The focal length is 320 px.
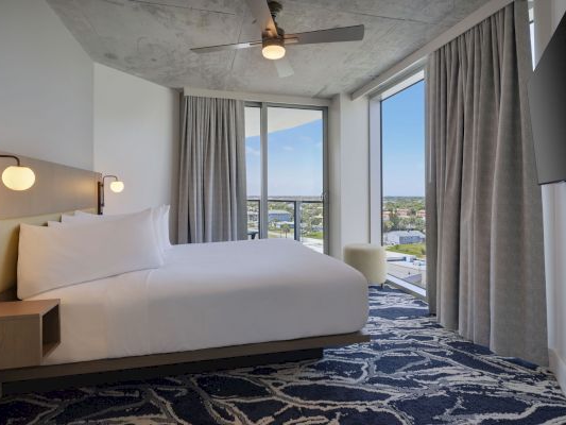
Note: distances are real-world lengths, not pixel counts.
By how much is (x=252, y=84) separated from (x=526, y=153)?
9.75 feet

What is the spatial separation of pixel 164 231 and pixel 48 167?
0.98 meters

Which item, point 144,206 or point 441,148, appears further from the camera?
point 144,206

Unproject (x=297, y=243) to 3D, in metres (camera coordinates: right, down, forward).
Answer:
(0.14, 0.30, 3.04)

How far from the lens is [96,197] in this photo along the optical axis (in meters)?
3.01

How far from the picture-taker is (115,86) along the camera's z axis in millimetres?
3430

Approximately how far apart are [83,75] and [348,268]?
2.98m

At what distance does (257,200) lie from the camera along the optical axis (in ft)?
14.9

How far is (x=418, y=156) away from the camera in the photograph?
3.58 m

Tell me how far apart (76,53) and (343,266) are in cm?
297

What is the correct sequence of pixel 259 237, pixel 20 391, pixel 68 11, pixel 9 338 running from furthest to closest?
pixel 259 237 > pixel 68 11 > pixel 20 391 > pixel 9 338

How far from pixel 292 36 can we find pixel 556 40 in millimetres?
1564

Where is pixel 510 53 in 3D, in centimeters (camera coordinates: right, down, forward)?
(149, -105, 215)

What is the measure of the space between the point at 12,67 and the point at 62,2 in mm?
748

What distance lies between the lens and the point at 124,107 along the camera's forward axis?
3.54 metres

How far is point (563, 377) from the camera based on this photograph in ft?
6.00

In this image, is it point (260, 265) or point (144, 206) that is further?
point (144, 206)

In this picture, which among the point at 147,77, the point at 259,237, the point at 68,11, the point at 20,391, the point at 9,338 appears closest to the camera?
the point at 9,338

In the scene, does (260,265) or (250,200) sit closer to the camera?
(260,265)

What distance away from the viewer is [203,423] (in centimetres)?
150

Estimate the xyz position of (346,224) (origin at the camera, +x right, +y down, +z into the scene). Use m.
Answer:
(0.85, 0.17, 4.32)

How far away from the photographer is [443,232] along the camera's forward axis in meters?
2.69

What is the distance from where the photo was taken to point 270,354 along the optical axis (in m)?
2.02
